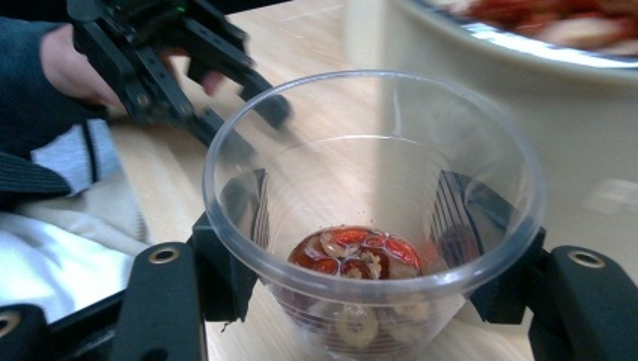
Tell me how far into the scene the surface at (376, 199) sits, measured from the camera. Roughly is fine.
Maybe 17 centimetres.
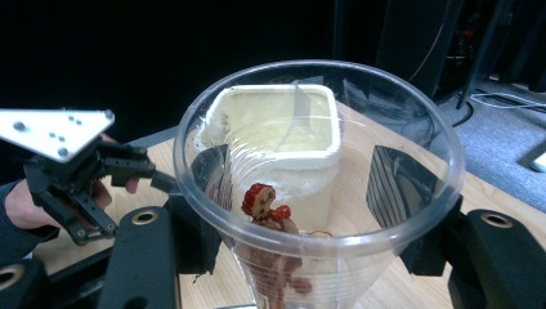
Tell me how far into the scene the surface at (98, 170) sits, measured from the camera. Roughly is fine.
Maybe 28 centimetres.
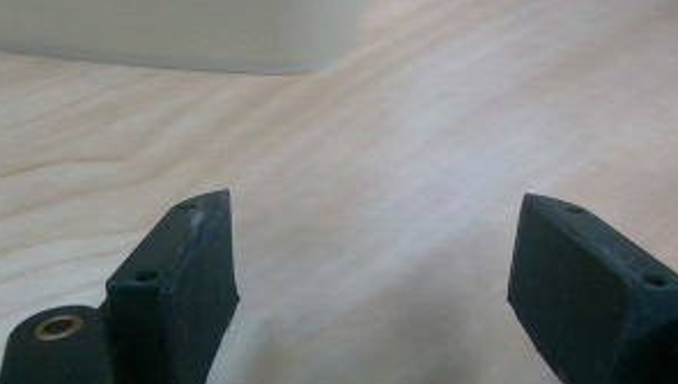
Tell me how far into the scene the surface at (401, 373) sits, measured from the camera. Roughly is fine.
Maybe 11 centimetres.
